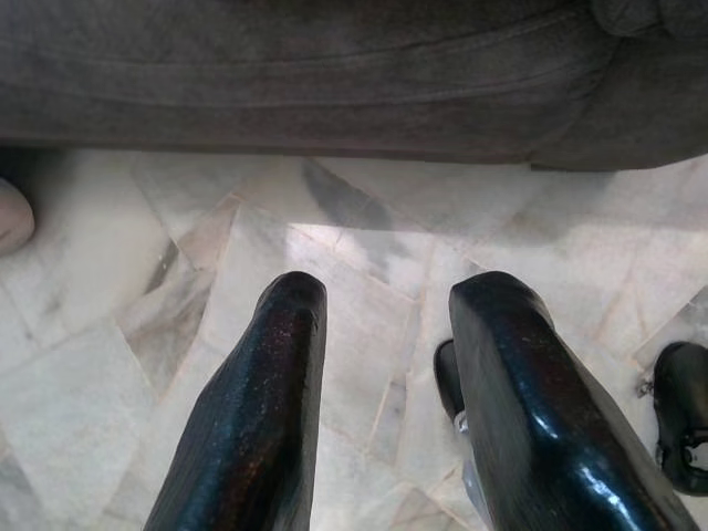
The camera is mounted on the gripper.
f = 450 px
Measured from the camera, the closer of the spot at pixel (647, 129) and the spot at pixel (56, 341) is the spot at pixel (647, 129).
A string stretched from the spot at pixel (131, 35) to the spot at pixel (56, 341) would measure 67cm.
The distance between the camera and the spot at pixel (266, 210) comes out to 73cm.
Measured from the camera, the spot at pixel (365, 22) is 29cm away.
Weighing the spot at pixel (131, 35) against the spot at pixel (13, 363) for camera distance, the nearer is the spot at pixel (131, 35).
